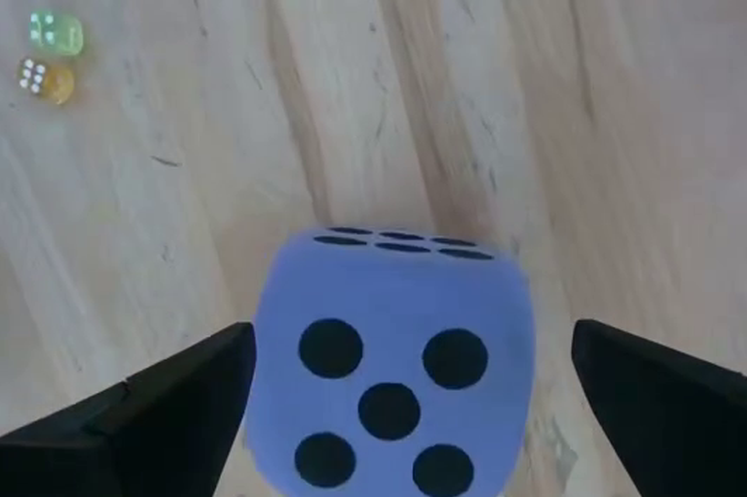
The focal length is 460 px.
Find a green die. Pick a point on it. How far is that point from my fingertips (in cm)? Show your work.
Where the fingertips would meet: at (413, 337), depth: about 11.0 cm
Green die: at (56, 32), depth: about 17.7 cm
Forward = object depth - fingertip depth = 17.7 - 11.0 = 6.7 cm
Right of the fingertips: about -13.4 cm
Down from the fingertips: about -10.8 cm
Total distance = sqrt(forward^2 + right^2 + down^2) = sqrt(6.7^2 + (-13.4)^2 + (-10.8)^2) = 18.5 cm
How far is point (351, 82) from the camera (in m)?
0.177
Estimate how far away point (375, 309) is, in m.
0.116
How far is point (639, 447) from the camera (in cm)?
8.4
